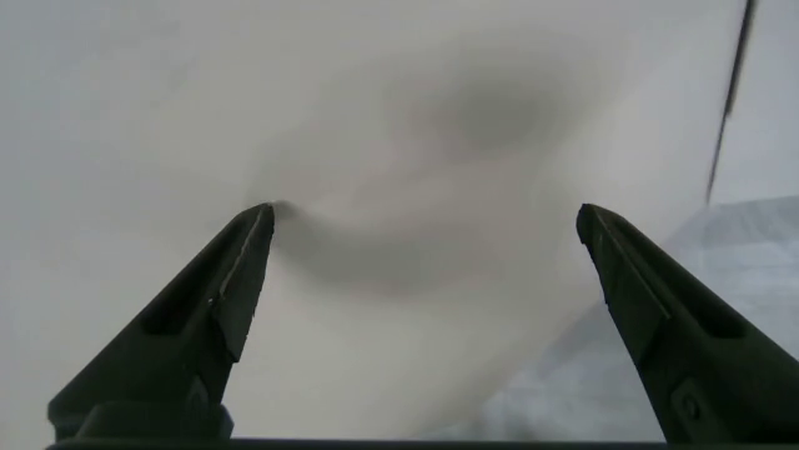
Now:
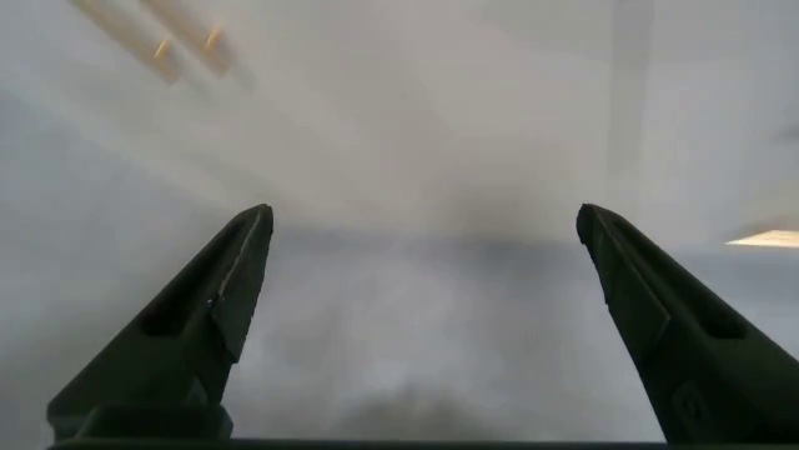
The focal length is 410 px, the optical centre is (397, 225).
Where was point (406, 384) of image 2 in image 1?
[475, 427]
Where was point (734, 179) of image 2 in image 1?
out of view
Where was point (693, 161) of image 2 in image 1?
out of view
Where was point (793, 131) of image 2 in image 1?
out of view
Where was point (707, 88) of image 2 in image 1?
out of view
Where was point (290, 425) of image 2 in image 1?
out of view
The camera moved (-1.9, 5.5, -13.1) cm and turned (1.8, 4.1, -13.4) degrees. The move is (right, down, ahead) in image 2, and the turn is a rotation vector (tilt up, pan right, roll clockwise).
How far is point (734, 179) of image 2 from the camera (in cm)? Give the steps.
Same point in image 1: out of view, so can't triangulate
Depth by eye ≈ 39.1 cm
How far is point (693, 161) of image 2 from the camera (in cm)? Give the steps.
Same point in image 1: out of view, so can't triangulate
Depth by eye ≈ 38.4 cm
